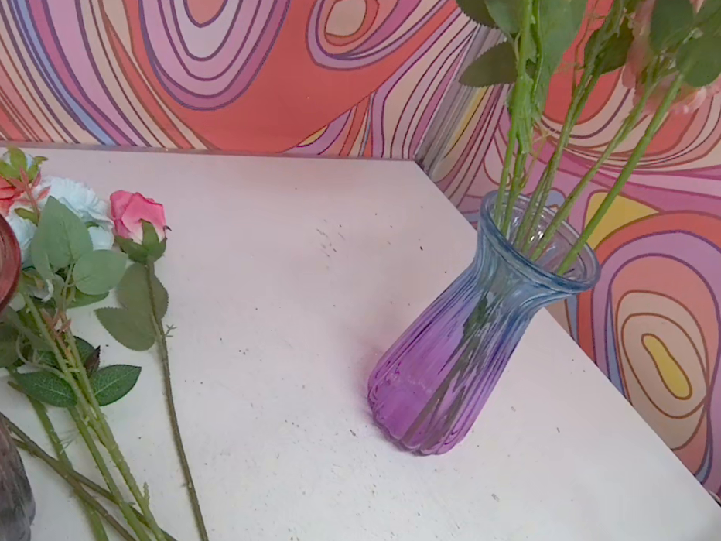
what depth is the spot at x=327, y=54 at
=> Somewhere near 29.9 inches.
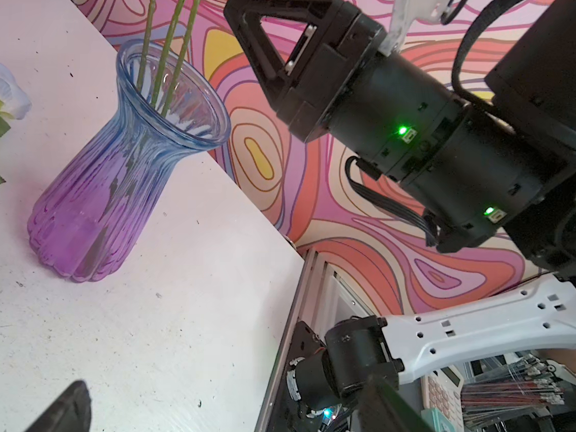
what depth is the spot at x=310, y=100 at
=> Somewhere near 7.7 inches.
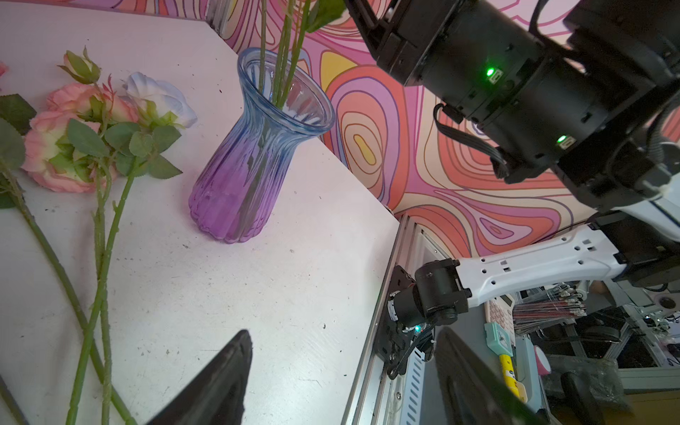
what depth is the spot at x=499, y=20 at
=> Somewhere near 5.7 inches.
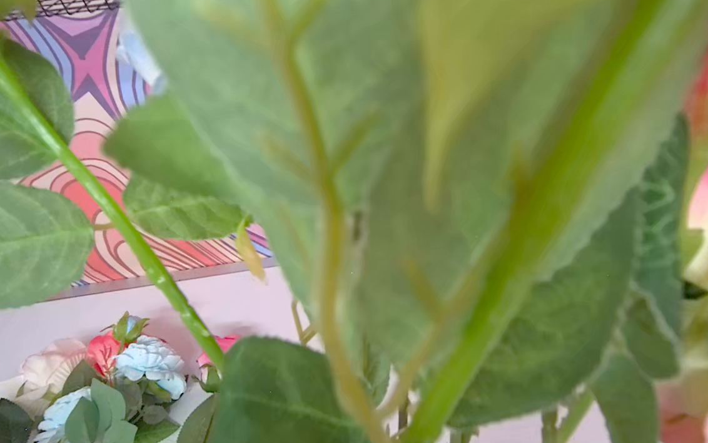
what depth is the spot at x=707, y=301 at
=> Somewhere near 3.3 inches.
